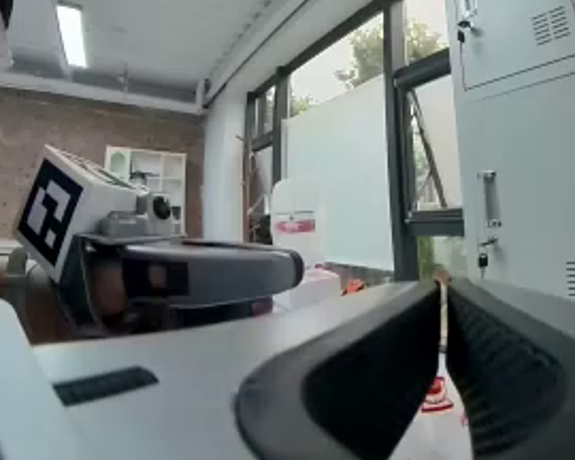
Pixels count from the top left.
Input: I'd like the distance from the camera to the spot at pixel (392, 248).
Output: about 1.79 m
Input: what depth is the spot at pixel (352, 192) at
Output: about 2.29 m
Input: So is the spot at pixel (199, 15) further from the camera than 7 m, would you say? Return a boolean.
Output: false
